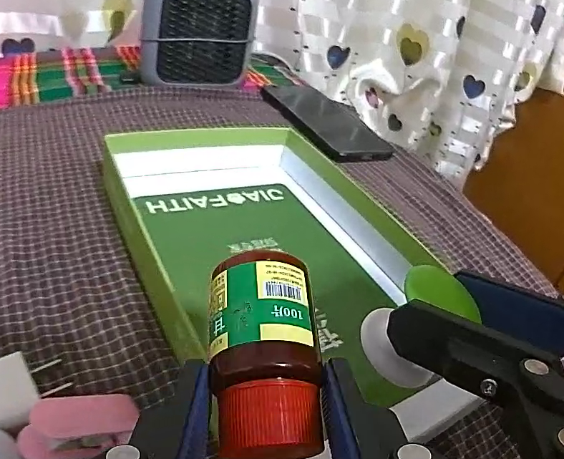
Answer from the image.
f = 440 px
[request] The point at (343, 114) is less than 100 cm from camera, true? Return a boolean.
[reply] True
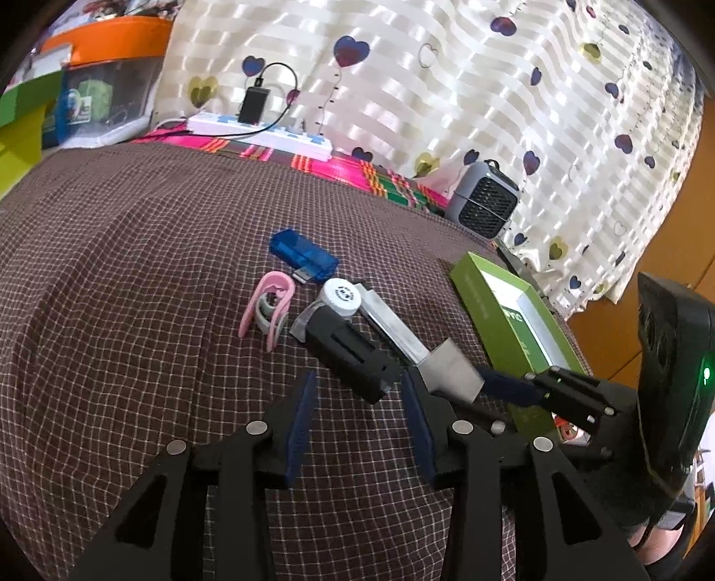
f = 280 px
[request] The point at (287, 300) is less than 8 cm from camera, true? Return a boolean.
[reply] False
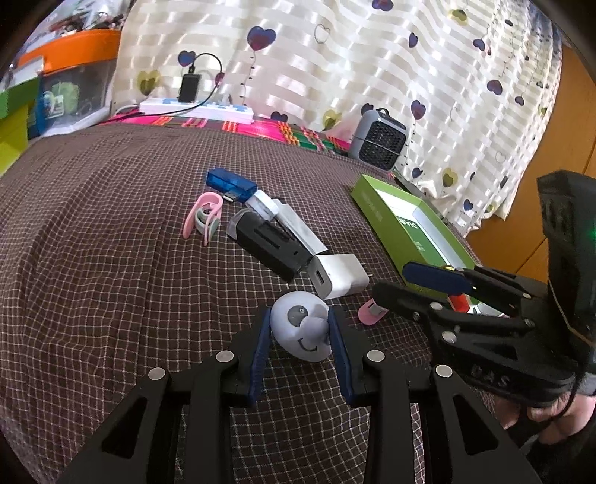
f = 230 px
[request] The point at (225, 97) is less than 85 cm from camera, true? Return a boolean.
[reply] True
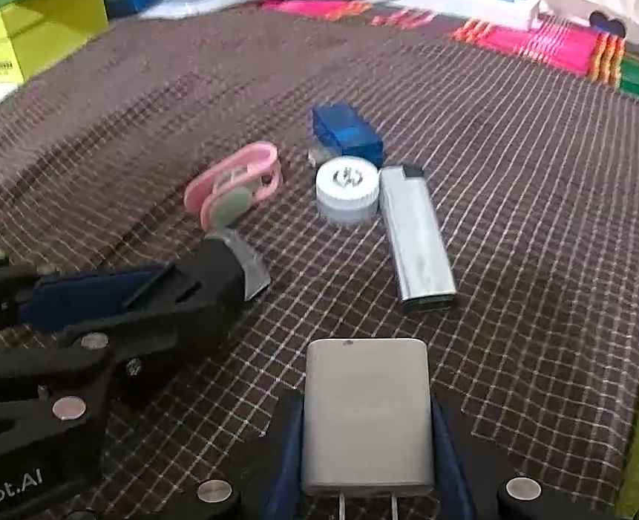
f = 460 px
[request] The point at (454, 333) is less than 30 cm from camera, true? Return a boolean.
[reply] True
